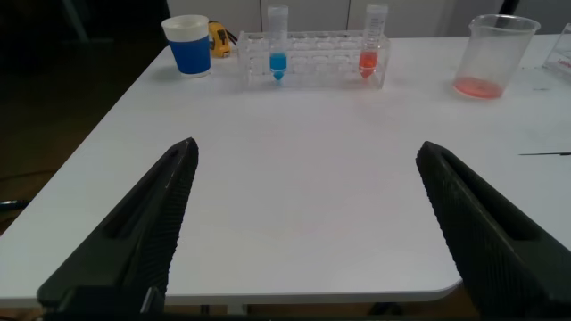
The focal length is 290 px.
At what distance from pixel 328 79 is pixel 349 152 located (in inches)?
7.05

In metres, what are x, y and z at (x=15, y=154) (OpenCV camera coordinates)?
(-1.481, -0.027, 1.599)

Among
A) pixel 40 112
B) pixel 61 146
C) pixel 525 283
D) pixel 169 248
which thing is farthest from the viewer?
pixel 40 112

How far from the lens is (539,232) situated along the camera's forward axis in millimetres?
71

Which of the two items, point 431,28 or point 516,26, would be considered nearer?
point 516,26

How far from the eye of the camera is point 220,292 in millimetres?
225

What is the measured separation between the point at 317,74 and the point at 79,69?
8.867 feet

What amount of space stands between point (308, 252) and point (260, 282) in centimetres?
4.8

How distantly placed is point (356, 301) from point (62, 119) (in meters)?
2.240

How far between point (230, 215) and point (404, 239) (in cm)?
16.3

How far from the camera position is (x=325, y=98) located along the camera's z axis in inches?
17.97

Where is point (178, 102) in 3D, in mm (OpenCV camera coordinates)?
(-161, -90, 459)

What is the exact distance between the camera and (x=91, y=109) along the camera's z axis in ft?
6.405

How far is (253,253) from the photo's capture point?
0.252 meters

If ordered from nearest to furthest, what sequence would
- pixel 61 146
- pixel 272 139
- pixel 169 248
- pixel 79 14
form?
pixel 169 248 → pixel 272 139 → pixel 61 146 → pixel 79 14

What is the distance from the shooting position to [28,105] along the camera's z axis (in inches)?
79.21

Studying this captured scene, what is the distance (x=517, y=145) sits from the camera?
35.8cm

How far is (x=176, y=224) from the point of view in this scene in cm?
9.0

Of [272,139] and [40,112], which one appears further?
[40,112]

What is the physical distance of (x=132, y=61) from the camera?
2.531m

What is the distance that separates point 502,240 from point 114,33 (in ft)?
12.388

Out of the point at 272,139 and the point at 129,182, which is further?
the point at 272,139

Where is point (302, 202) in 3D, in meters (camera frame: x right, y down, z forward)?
(0.022, 0.044, 0.294)
